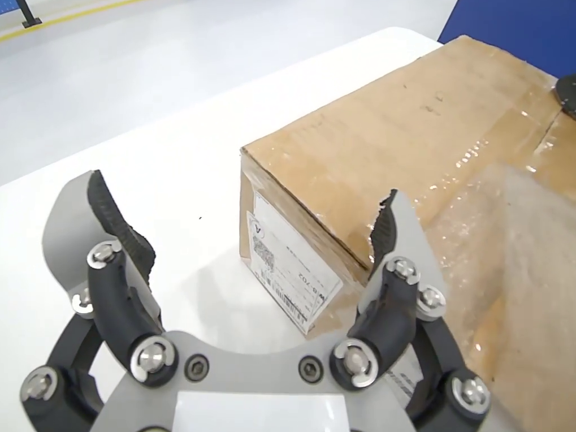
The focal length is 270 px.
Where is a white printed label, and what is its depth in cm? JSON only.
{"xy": [285, 264], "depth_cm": 18.8}
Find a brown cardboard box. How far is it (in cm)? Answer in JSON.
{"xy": [516, 193], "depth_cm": 15.5}
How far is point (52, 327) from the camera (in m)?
0.237
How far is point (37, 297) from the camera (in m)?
0.252
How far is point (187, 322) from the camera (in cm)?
24.6
